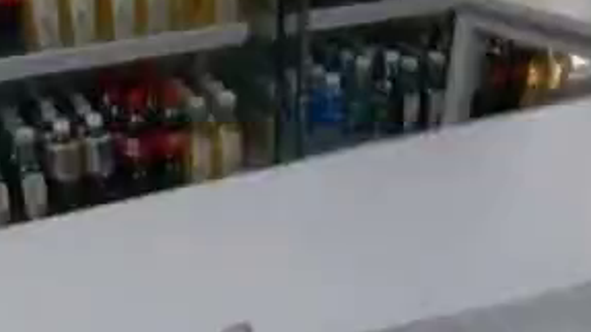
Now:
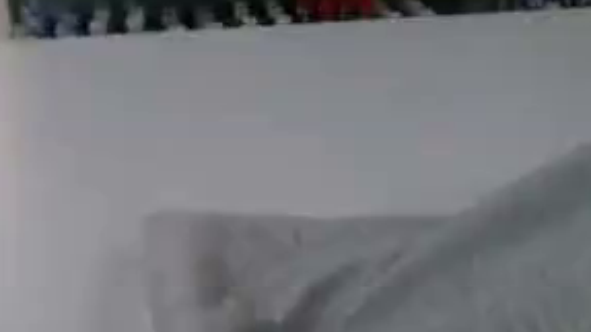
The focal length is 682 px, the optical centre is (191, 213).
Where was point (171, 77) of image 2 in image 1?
[38, 331]
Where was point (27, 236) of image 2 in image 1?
out of view
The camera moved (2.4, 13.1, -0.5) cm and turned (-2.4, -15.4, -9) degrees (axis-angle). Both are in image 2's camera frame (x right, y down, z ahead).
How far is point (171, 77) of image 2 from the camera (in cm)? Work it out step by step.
Match in image 1: (38, 331)
Lens distortion: small
Corrected for the turn = (38, 331) rotated by (2.4, 15.4, 9) degrees = (210, 289)
Disparity in y = 289 - 77 = 212 px
Pixels from centre = 289 - 213 = 76 px
Depth = (focal length * move down - pixels from centre * move ahead) / disparity = (682 * 13.1 - 76 * (-0.5)) / 212 = (8934.2 - (-38)) / 212 = 8972.2 / 212 = 42.3 cm
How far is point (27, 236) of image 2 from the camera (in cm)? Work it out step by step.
Match in image 1: out of view, so can't triangulate
Estimated depth ≈ 29.2 cm
